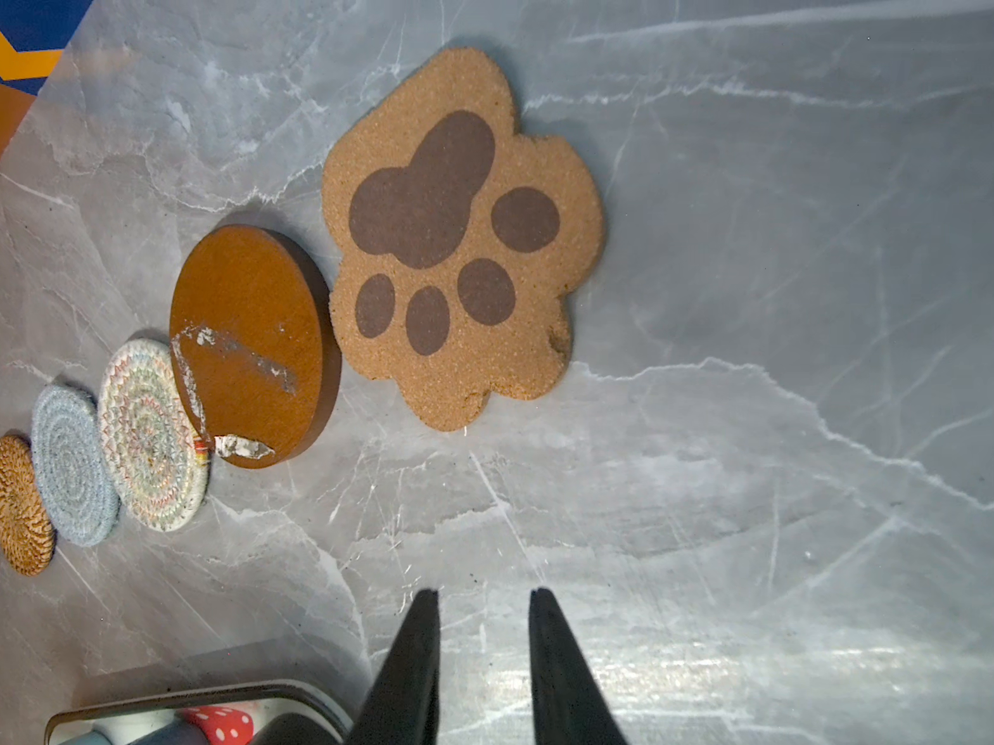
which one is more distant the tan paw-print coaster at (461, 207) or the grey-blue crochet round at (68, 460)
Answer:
Comparing the grey-blue crochet round at (68, 460) and the tan paw-print coaster at (461, 207), the more distant object is the grey-blue crochet round.
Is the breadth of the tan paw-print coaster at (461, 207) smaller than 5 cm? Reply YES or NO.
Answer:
NO
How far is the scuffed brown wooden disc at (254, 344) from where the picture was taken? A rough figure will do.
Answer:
The image puts the scuffed brown wooden disc at (254, 344) at a depth of 20 cm.
